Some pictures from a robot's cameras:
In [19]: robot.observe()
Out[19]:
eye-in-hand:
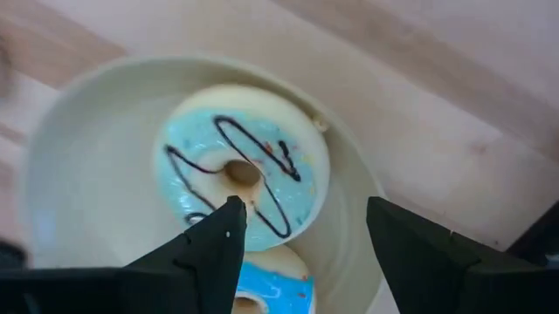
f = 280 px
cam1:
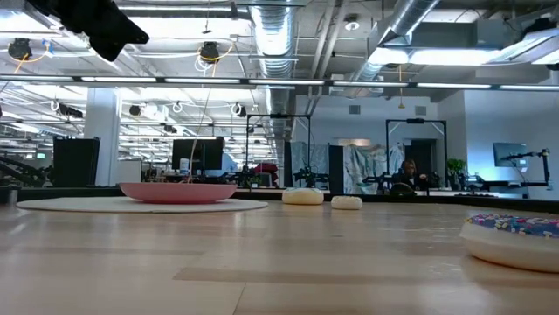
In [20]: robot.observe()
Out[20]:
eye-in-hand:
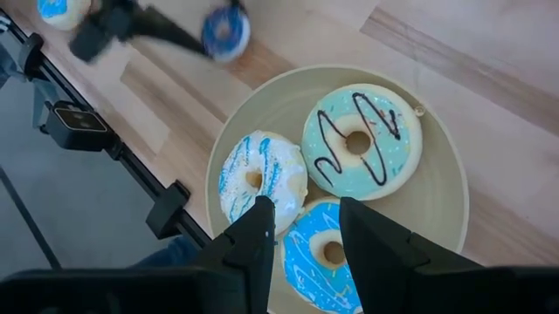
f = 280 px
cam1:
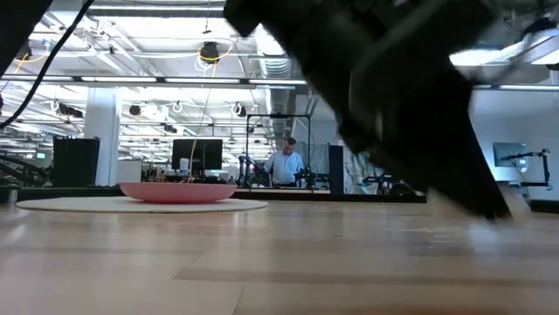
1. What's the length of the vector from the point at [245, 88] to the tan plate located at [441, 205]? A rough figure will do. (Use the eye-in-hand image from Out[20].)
Approx. 7in.
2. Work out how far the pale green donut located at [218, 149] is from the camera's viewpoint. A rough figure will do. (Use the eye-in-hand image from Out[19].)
Approx. 5in.
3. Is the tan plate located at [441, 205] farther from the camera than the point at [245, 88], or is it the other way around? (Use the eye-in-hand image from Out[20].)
The point at [245, 88].
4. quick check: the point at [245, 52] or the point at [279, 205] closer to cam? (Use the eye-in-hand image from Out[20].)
The point at [279, 205].
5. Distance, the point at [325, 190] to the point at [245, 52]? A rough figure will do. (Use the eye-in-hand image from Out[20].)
Approx. 6in.
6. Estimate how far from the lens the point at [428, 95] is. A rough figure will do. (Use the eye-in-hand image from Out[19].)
Approx. 5in.
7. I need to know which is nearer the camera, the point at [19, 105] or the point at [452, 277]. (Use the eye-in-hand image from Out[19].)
The point at [452, 277].
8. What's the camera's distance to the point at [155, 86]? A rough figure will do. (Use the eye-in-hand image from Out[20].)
Approx. 13in.
